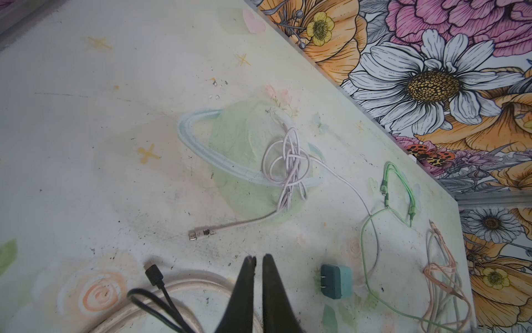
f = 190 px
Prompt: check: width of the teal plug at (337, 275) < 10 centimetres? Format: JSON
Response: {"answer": true}

